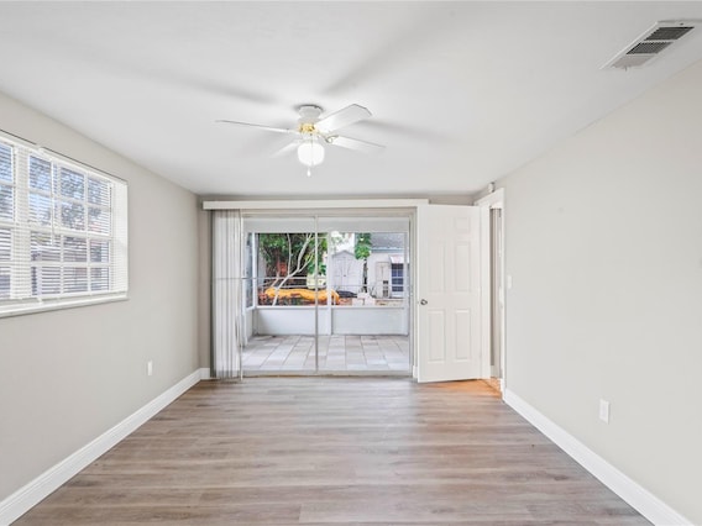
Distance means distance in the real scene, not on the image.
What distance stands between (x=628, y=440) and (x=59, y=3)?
3296 mm

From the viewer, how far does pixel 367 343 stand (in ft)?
19.6

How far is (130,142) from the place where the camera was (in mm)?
2740

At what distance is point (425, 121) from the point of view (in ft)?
7.82

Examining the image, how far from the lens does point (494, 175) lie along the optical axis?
12.4 ft

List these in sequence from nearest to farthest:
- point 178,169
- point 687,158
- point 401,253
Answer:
1. point 687,158
2. point 178,169
3. point 401,253

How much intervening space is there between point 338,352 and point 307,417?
224 cm

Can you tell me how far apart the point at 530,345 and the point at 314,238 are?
3.05 meters

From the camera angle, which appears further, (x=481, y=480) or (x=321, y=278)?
(x=321, y=278)

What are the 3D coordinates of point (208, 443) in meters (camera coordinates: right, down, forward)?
(-1.07, 1.36, 2.90)

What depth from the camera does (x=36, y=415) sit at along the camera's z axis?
7.08 ft

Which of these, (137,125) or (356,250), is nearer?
(137,125)

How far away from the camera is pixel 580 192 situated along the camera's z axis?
8.65 ft

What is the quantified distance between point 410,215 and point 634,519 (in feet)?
11.0

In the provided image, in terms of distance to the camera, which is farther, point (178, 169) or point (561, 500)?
point (178, 169)

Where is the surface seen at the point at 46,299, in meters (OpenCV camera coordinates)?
(-1.80, 0.22, 2.28)

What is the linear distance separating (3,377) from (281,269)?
3.53m

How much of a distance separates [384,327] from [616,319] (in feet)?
13.1

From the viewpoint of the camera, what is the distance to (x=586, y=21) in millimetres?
1443

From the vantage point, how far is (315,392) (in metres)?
4.09

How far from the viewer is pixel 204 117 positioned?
231cm

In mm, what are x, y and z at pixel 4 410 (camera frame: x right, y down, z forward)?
(-1755, 748, 1954)

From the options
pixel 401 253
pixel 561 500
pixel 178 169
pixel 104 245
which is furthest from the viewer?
pixel 401 253
